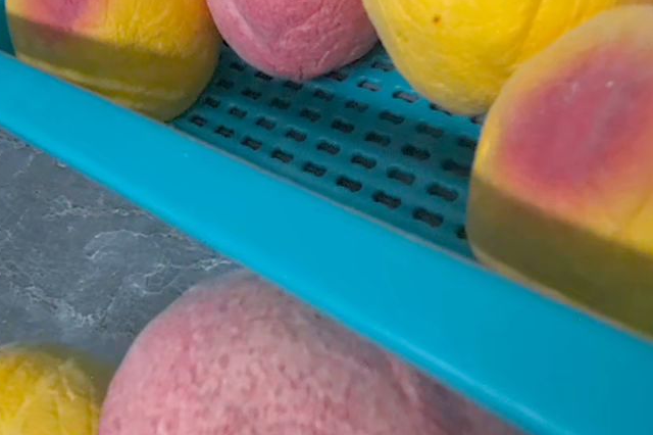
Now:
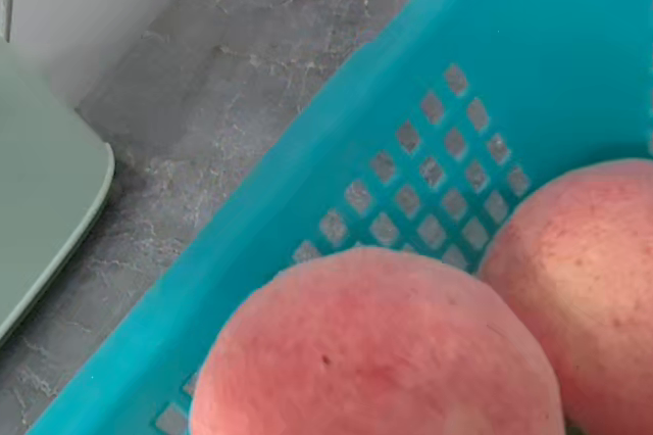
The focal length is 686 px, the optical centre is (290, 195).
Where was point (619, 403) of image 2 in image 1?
out of view
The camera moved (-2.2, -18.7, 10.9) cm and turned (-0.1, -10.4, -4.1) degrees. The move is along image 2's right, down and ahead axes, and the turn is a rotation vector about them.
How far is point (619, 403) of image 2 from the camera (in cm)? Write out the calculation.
Match in image 1: out of view, so can't triangulate
Estimated depth ~ 15.0 cm
